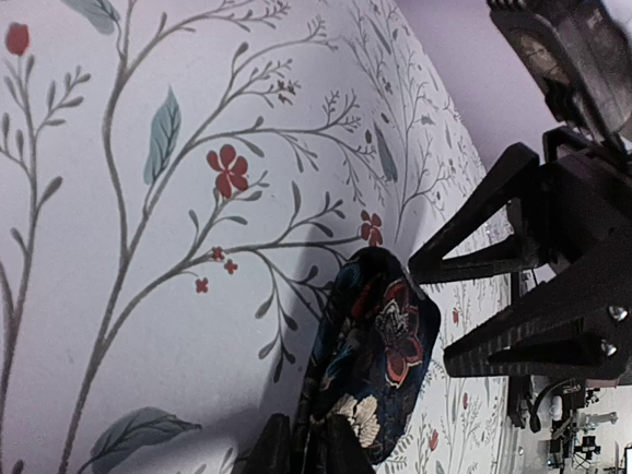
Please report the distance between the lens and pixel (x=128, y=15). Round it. 0.08 m
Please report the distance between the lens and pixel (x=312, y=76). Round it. 0.15 m
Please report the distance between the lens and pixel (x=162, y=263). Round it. 0.08 m
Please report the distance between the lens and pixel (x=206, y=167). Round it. 0.10 m
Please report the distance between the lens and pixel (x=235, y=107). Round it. 0.11 m
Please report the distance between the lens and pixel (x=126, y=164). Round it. 0.08 m
